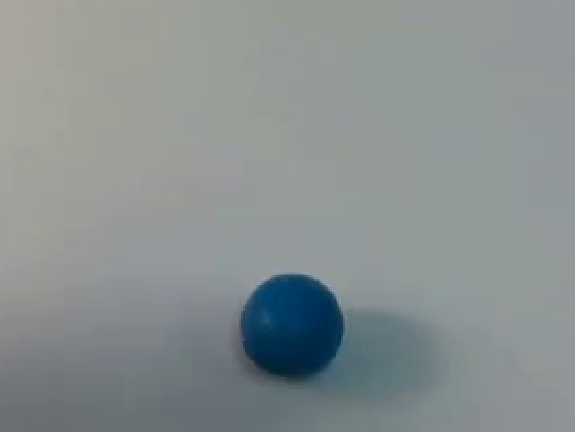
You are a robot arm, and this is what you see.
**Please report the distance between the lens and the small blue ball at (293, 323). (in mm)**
436 millimetres

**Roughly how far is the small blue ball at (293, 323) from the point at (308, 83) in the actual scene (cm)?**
15.2 centimetres

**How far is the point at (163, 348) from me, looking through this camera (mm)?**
471 millimetres

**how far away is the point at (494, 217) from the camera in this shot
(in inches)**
20.1 inches

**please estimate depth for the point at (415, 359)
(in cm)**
47.2 centimetres

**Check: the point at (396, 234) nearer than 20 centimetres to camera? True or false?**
false

